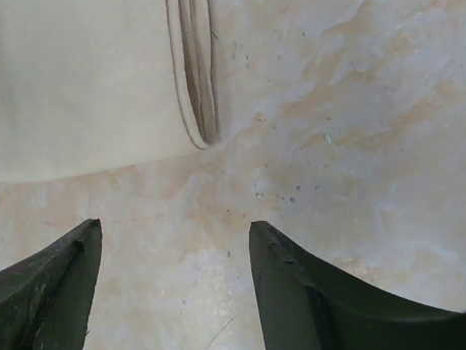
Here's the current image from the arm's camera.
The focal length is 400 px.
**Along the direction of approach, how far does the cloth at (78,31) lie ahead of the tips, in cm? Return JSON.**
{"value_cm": 19.7}

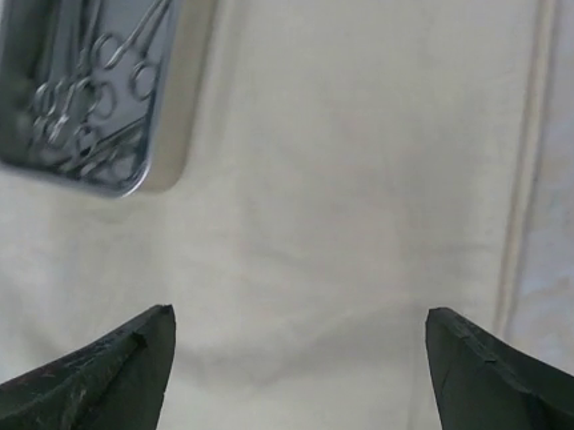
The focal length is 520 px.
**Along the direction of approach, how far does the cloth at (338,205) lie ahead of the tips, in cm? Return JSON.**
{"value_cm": 14.8}

